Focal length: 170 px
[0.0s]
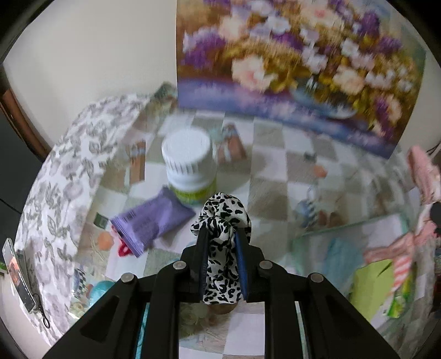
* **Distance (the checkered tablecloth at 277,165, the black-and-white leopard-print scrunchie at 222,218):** 18.8 cm.
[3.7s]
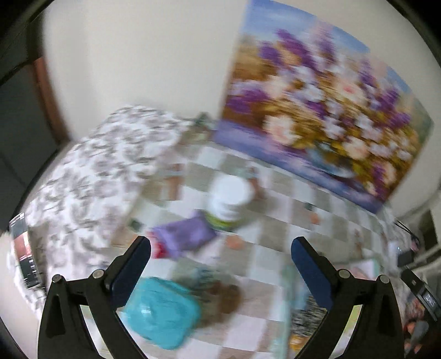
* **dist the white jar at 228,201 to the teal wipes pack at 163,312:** 16.3 cm.
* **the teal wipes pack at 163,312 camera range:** 14.5 cm.
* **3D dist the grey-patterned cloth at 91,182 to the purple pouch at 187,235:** 26.9 cm.
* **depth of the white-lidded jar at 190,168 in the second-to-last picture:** 15.5 cm.
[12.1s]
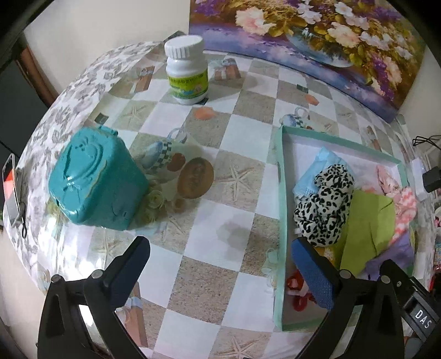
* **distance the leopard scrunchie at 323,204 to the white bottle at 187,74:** 22.3 cm.
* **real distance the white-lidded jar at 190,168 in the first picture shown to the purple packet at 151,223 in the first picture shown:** 9.6 cm.
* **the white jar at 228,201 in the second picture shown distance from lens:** 22.3 cm.
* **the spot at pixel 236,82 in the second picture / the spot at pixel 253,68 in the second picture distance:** 5.0 cm.
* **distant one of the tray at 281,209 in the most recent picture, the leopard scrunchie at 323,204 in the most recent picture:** The tray.
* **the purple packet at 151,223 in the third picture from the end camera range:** 19.8 cm.
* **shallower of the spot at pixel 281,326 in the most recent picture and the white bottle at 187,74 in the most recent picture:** The spot at pixel 281,326 in the most recent picture.
